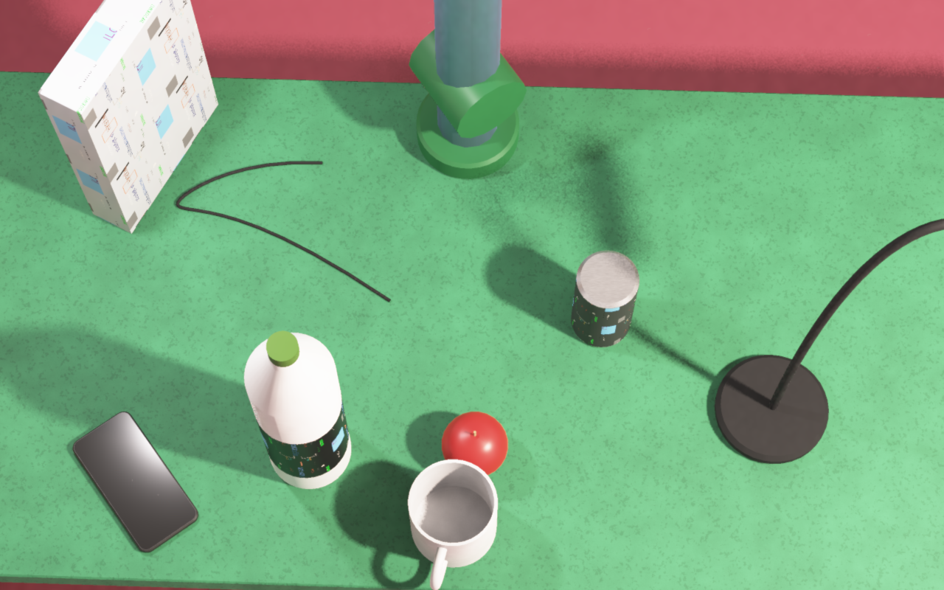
In this photo, does the bottle @ (299, 408) lie less than 100 centimeters from the point the shot was taken from? (yes/no)
Answer:
no
Not the pixel distance, the real one: how far is the phone @ (135, 481) from the can @ (604, 298) (centimetres)?
Answer:
Measured in 3D, the distance from the phone @ (135, 481) to the can @ (604, 298) is 53 centimeters.
From where the camera is, is the can @ (604, 298) the more distant one compared to the point at (208, 59)? (yes/no)
Answer:
no
What's the distance from my viewpoint to the phone @ (135, 481) (centimetres)?
Answer:
Along the camera's viewing axis, the phone @ (135, 481) is 193 centimeters out.
What distance is the point at (483, 121) from the camera at (centimetres)?
Answer:
The estimated depth of the point at (483, 121) from the camera is 197 centimeters.
How far is the point at (179, 72) to the bottle @ (299, 408) (centimetres)?
Answer:
A straight line from the point at (179, 72) to the bottle @ (299, 408) would be 46 centimeters long.
What's the straight distance from the point at (142, 490) over to the point at (46, 155) (centimetres)?
Answer:
The real-world distance between the point at (142, 490) and the point at (46, 155) is approximately 43 centimeters.
How far does the camera sit from the point at (179, 72) (centimetres)?
Answer:
The point at (179, 72) lies at roughly 197 centimeters from the camera.
